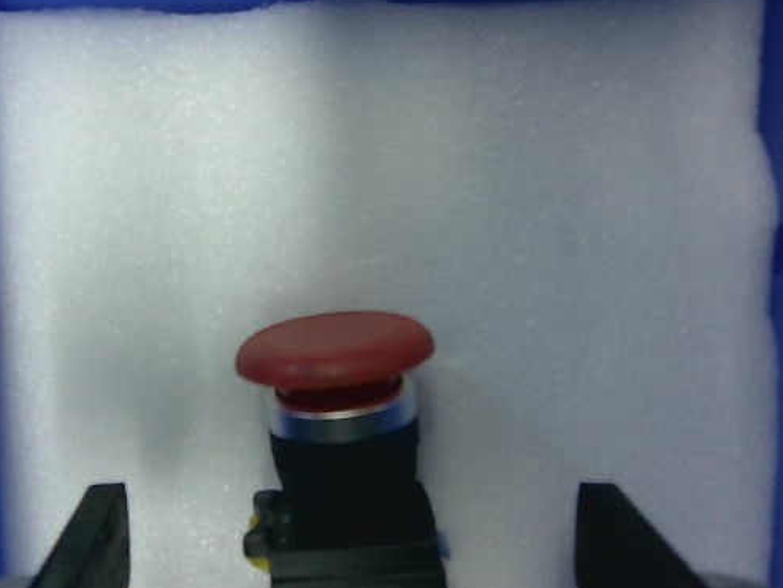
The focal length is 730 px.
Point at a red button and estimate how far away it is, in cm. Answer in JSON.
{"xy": [332, 351], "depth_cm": 13.3}
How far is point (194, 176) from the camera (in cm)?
16.4
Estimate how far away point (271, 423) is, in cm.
14.0
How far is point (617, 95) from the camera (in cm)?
15.8
